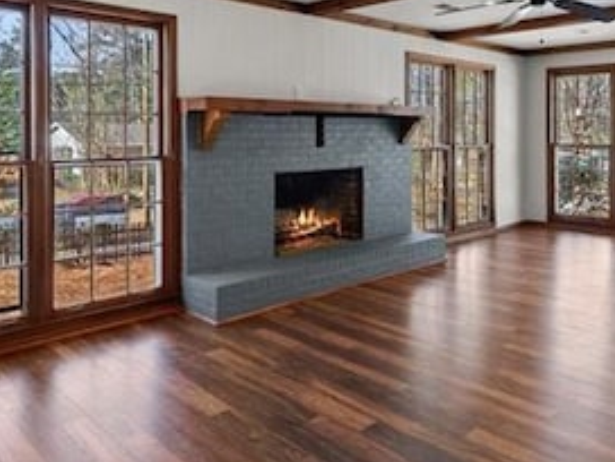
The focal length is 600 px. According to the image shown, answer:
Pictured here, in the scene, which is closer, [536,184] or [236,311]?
[236,311]

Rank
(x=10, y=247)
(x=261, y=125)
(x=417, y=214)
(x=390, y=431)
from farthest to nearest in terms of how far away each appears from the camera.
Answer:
1. (x=417, y=214)
2. (x=261, y=125)
3. (x=10, y=247)
4. (x=390, y=431)

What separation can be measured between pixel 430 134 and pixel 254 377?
439 cm

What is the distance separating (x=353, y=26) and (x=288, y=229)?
2161 millimetres

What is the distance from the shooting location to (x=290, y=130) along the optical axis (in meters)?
5.41

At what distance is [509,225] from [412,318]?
4.25 metres

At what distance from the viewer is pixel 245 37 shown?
16.7 ft

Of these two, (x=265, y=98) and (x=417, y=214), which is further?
(x=417, y=214)

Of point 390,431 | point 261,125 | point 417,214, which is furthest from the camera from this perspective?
point 417,214

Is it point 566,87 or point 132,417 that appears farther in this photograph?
point 566,87

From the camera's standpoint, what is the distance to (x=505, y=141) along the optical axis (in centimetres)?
793

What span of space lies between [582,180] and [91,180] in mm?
6262

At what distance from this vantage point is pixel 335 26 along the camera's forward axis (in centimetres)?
575

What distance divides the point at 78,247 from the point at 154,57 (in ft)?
4.95

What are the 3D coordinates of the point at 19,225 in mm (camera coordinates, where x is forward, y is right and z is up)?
(4249, -1860, 82)

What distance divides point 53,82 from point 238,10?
1.62 meters

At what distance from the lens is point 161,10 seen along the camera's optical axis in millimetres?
4545

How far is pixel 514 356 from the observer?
370 centimetres

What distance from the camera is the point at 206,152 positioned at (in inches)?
193

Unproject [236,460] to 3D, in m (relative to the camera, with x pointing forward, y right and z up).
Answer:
(2.77, -0.27, -0.93)

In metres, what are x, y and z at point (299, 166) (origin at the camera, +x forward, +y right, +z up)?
(5.53, -0.04, 0.62)

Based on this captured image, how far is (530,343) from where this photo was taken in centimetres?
390

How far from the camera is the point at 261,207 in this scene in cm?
531
